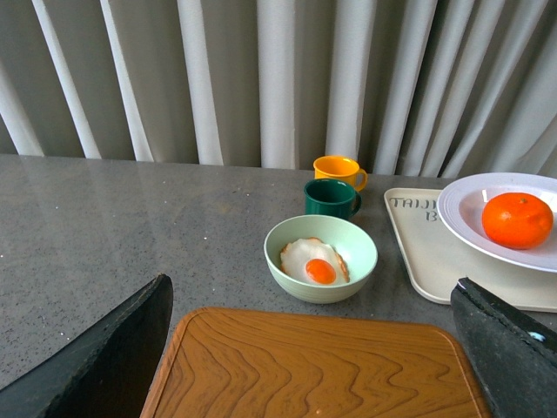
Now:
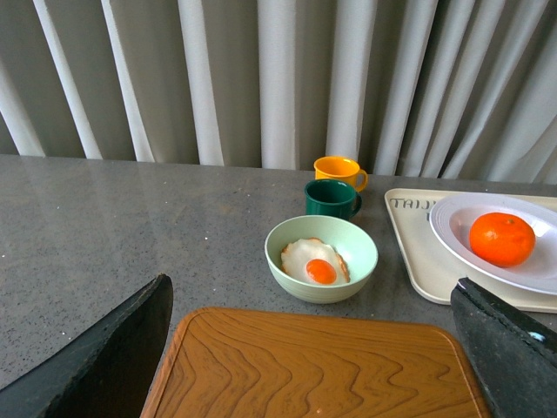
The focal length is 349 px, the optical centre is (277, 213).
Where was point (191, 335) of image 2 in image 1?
[190, 336]
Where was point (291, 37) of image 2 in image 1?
[291, 36]
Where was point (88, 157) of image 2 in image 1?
[87, 156]
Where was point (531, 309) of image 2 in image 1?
[533, 309]
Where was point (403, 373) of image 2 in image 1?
[403, 373]
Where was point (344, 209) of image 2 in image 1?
[343, 208]
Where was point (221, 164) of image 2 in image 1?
[220, 163]
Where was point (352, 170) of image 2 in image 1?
[351, 169]
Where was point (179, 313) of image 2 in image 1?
[178, 313]
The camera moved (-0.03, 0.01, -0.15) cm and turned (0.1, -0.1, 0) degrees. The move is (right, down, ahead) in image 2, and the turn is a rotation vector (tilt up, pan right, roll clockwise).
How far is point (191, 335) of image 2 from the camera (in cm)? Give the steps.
In image 1: (190, 336)
Lens distortion: small
Without the rotation = (190, 336) rotated by (-0.1, 0.1, 0) degrees = (191, 337)
Parallax in y = 337 − 335 = 2 px, too small to triangulate
Depth ≈ 34.4 cm
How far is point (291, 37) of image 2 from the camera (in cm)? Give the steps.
In image 1: (291, 36)
Lens distortion: small
Without the rotation = (291, 36) rotated by (-0.1, 0.1, 0) degrees = (292, 37)
Parallax in x = 292 − 291 = 1 px, too small to triangulate
Depth ≈ 54.3 cm
